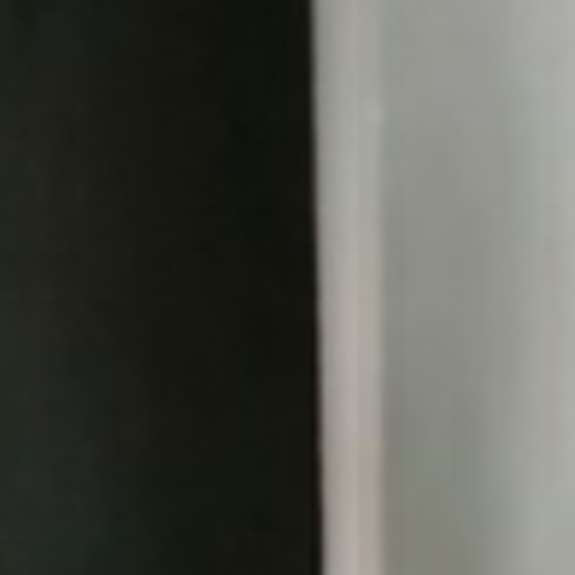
i need the depth for the spot at (266,419)
[inches] No need to be exact. Leave out the unit.

5

At what distance from the camera does the spot at (390,73) appear (inches)? No need to be exact. Leave out the unit.

5

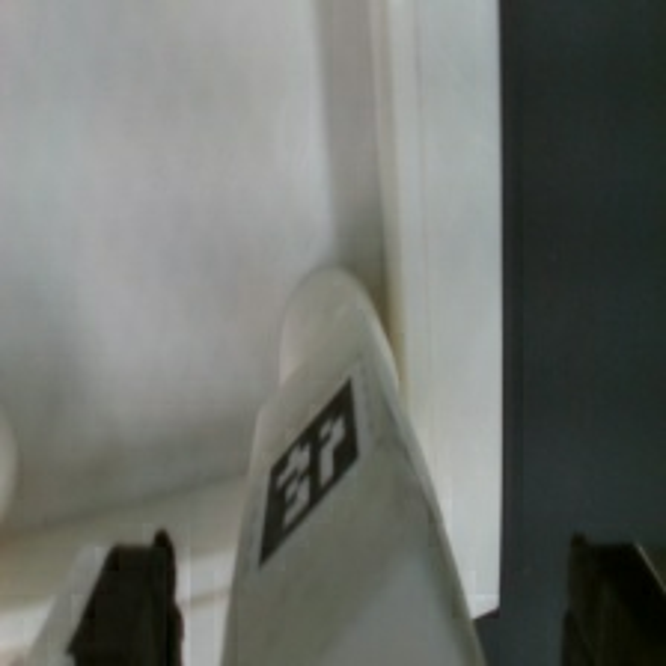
i need the depth for the spot at (304,548)
[inches] No need to be exact. Leave out the unit.

3

At what distance from the camera does the spot at (512,637) appear (inches)? No need to be exact. Leave out the unit.

7

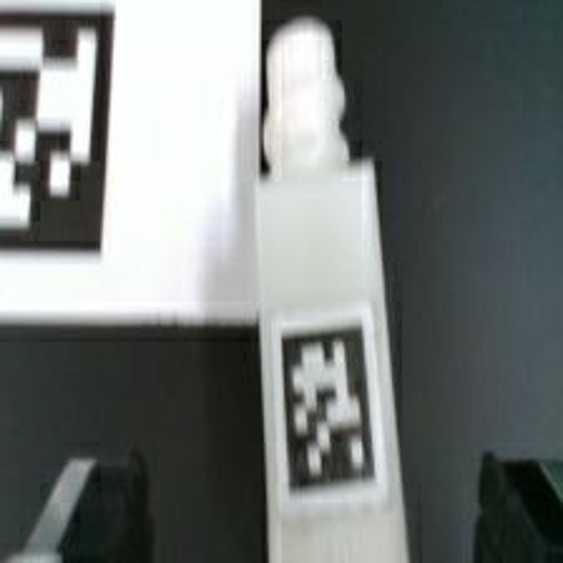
i need the depth for the spot at (64,413)
[inches] No need to be exact. Leave out the unit.

5

At what distance from the camera does the spot at (275,79) appear (inches)? No need to be exact. Leave out the unit.

4

